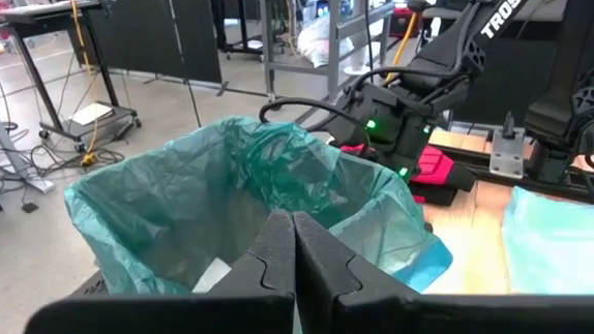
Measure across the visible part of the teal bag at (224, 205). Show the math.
True size ~ 25.0 cm
Endpoints: (67, 208), (413, 202)
Size in pixels = sqrt((413 - 67)**2 + (208 - 202)**2) = 346 px
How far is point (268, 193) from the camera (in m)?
0.337
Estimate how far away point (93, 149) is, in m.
2.508
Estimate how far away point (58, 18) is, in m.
2.188
